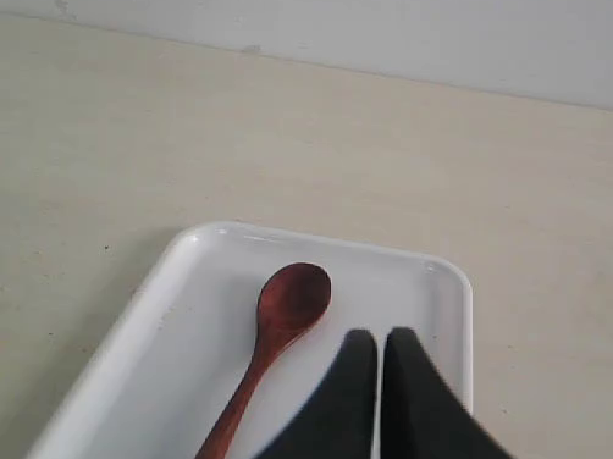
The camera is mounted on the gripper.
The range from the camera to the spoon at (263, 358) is 0.342 m.
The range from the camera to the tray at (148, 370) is 0.335 m.
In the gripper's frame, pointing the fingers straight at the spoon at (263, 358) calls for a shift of 0.069 m to the left and 0.126 m down.
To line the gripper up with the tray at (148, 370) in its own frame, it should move 0.130 m to the left and 0.128 m down.
